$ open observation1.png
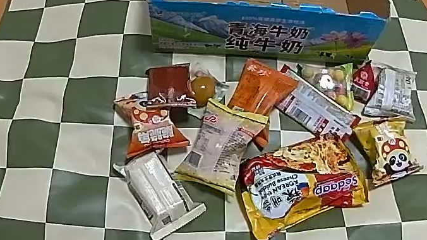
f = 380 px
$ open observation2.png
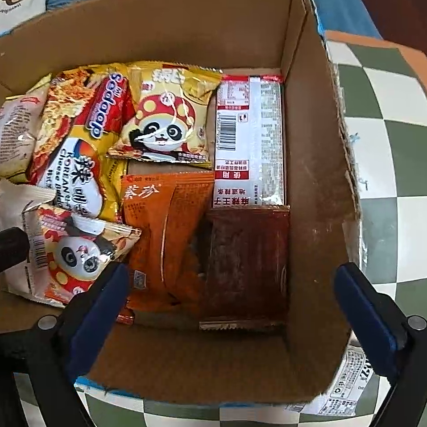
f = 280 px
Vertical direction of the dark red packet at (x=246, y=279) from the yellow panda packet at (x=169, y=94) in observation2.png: down
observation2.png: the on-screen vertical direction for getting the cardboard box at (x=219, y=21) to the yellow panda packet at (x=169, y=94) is down
